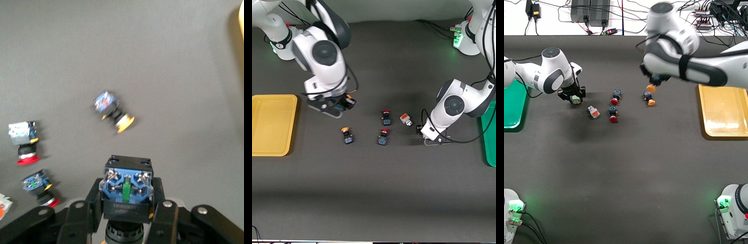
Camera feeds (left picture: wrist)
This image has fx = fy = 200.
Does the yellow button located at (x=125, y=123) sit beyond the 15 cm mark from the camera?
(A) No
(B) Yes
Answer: B
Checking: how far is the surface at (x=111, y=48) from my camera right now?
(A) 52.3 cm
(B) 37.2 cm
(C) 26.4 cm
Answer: B
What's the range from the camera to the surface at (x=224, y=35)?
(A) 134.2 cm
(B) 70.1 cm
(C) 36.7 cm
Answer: C
